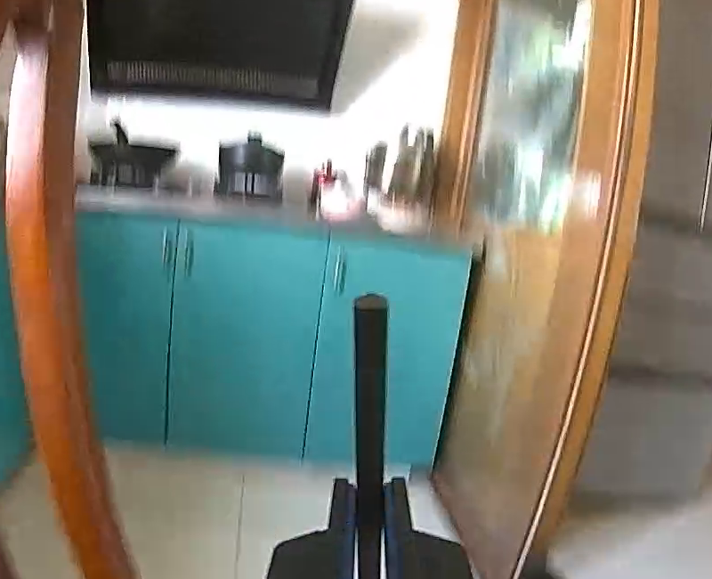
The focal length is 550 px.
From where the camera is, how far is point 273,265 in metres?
1.498

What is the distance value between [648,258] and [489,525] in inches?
35.70

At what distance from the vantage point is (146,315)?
146.2cm

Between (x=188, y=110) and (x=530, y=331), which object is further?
(x=188, y=110)

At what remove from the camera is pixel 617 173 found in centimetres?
95.1

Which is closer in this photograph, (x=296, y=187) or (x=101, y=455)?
(x=101, y=455)

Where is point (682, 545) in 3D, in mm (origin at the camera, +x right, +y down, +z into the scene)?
(1081, 808, 1416)

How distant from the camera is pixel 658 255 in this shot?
147.4 cm

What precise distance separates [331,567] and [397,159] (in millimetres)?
1839

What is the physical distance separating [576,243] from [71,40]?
3.403 ft

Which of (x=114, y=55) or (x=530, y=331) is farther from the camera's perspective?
(x=114, y=55)

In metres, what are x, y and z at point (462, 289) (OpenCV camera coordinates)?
(0.313, -0.002, 1.596)

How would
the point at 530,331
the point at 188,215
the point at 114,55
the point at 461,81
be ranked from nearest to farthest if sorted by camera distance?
1. the point at 530,331
2. the point at 188,215
3. the point at 114,55
4. the point at 461,81

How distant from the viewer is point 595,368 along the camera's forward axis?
1069 millimetres

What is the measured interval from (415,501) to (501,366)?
0.542 meters

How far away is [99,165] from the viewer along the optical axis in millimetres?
1531

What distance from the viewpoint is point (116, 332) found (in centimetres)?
145.5

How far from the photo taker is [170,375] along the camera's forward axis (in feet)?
4.940

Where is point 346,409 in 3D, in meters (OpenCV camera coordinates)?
(-0.029, 0.357, 1.611)

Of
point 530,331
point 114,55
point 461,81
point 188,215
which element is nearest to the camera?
point 530,331

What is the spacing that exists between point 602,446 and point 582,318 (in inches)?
30.72

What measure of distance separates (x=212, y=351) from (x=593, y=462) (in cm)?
123.7

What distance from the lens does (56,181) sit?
0.841 feet
